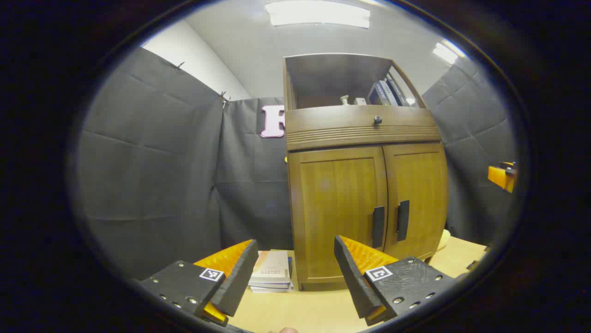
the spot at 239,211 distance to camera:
28.3 in.
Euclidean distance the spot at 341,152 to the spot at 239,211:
24.9 in.
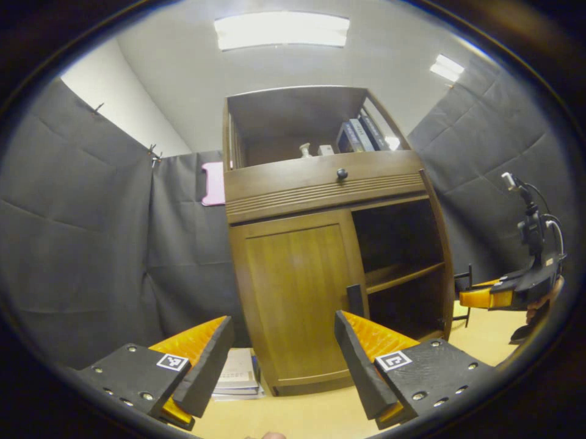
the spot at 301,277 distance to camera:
10.2 in.
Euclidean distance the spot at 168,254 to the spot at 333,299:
24.2 in.
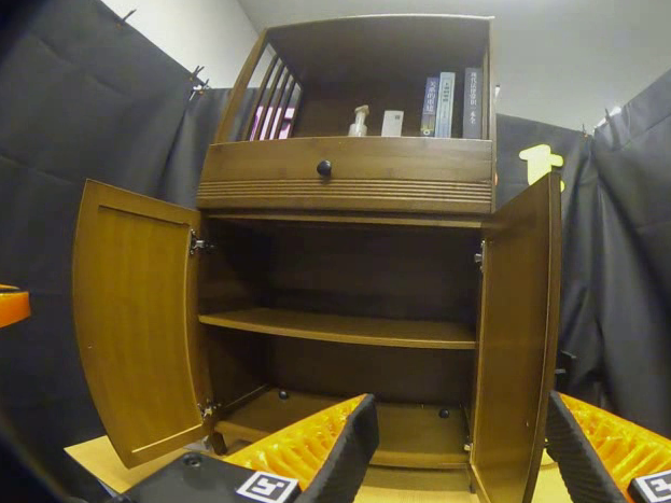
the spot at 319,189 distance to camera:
22.4 in.
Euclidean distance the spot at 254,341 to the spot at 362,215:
20.0 in.
